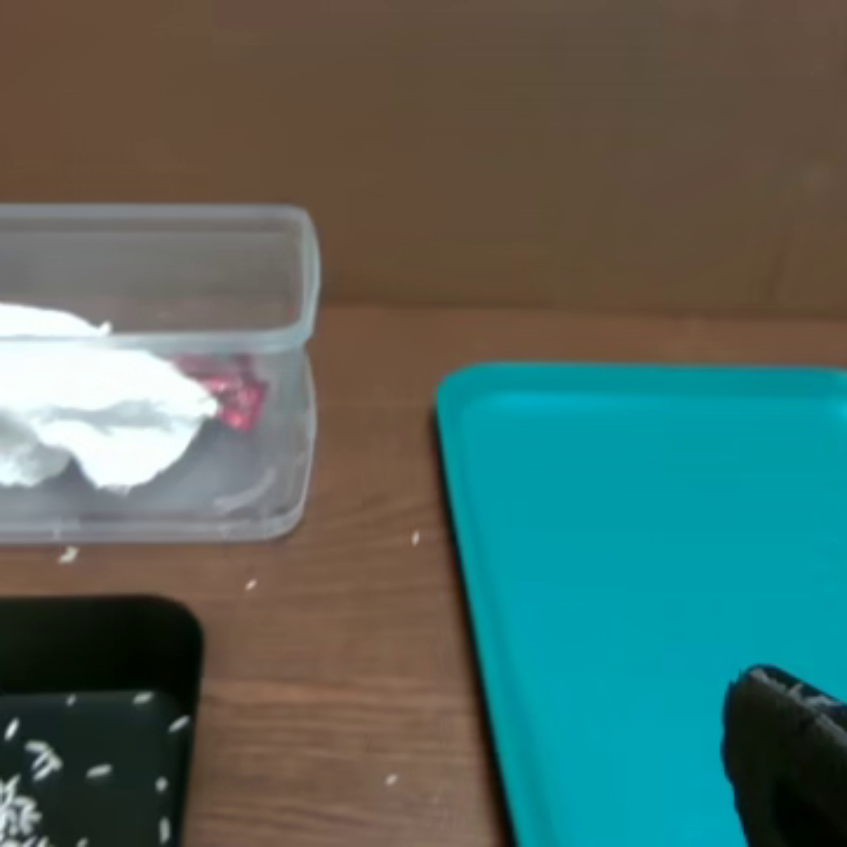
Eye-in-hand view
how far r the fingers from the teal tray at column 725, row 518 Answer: 345 mm.
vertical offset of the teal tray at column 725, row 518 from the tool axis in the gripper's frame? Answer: Down 140 mm.
